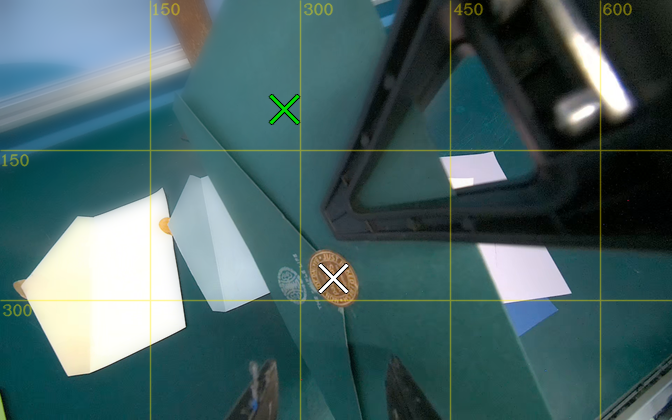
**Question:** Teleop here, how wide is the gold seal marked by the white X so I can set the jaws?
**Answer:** 1.1 in

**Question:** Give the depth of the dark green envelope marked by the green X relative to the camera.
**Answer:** 3.9 in

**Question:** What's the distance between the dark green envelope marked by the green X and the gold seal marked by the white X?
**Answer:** 2.9 in

